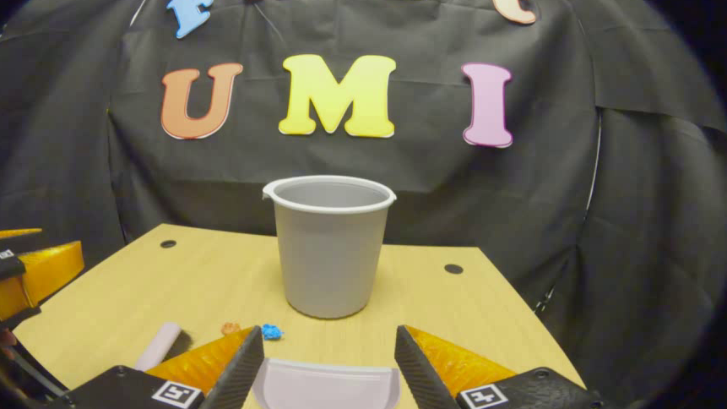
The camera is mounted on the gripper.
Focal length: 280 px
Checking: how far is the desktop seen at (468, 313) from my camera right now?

That's 488 millimeters.

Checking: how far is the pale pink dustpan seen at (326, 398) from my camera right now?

That's 276 millimeters.

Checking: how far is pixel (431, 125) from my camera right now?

That's 775 millimeters.

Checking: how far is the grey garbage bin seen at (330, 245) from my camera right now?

That's 397 millimeters.

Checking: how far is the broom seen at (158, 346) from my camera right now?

That's 249 millimeters.

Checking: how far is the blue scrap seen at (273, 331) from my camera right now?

That's 376 millimeters.

